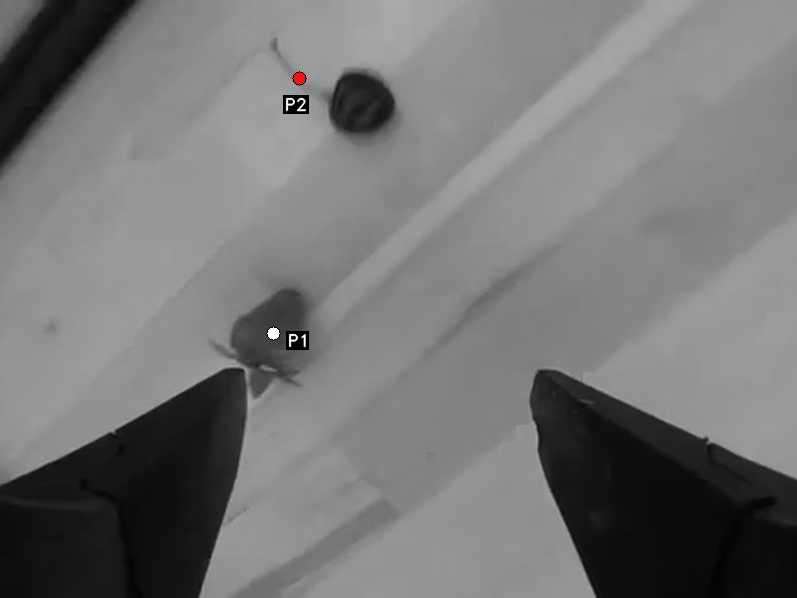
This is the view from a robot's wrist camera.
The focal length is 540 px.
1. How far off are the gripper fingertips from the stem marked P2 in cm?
Approximately 16.1 cm
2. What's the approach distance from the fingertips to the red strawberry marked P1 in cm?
Approximately 9.9 cm
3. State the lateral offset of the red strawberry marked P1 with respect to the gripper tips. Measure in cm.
3.5 cm to the left
